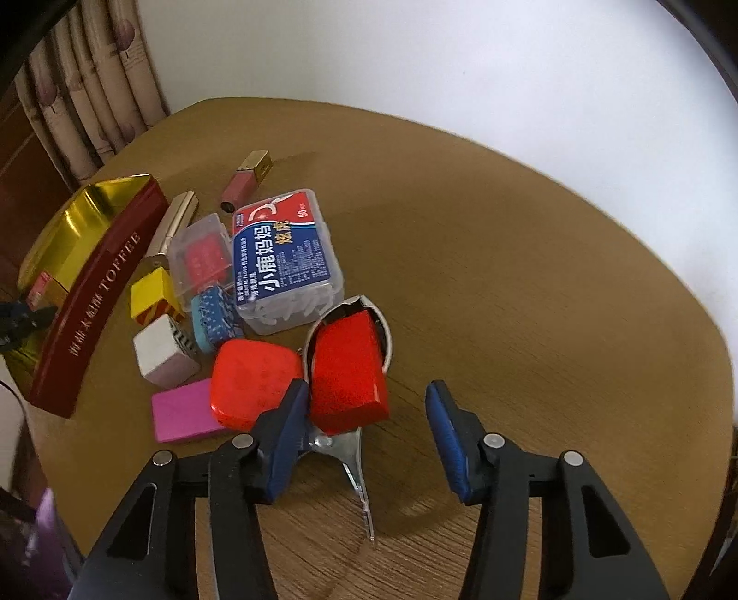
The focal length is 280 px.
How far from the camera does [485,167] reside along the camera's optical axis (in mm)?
246

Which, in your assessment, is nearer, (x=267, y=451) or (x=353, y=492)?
(x=267, y=451)

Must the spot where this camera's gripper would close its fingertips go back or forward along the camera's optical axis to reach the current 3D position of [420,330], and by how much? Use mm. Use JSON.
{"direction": "forward", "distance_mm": 38}

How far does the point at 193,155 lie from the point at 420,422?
409mm

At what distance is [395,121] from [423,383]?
1.023 ft

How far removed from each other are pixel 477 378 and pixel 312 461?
10.3cm

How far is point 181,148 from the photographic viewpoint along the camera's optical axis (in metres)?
0.302

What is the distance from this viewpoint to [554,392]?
5.76 inches

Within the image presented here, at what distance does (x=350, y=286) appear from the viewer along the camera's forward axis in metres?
0.182

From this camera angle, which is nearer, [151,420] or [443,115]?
[151,420]

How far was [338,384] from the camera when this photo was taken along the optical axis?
4.54 inches

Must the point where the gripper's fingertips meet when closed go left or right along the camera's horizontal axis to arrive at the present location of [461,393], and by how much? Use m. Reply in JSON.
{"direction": "right", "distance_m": 0.049}

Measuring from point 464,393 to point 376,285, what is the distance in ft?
0.281

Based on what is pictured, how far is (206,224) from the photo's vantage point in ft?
0.585

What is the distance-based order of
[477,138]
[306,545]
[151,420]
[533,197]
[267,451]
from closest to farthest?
[267,451]
[306,545]
[151,420]
[533,197]
[477,138]

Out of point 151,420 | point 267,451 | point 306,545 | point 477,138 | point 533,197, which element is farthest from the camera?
point 477,138

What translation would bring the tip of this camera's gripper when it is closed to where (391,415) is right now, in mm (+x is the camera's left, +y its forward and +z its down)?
(-10, 16, 17)

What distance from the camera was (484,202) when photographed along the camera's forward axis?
8.64 inches

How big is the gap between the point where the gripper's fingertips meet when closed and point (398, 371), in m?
0.031

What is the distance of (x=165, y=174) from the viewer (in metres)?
0.269

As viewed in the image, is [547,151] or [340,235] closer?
[340,235]

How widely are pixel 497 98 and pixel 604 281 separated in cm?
22.4

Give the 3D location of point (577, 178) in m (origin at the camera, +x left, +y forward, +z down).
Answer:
(-0.236, 0.235, -0.156)

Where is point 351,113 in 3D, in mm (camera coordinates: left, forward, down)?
(27, 306, -267)

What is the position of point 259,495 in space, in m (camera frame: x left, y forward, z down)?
(0.030, 0.060, 0.048)

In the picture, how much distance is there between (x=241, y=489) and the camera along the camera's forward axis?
5.6 centimetres

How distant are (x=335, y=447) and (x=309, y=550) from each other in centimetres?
6.9
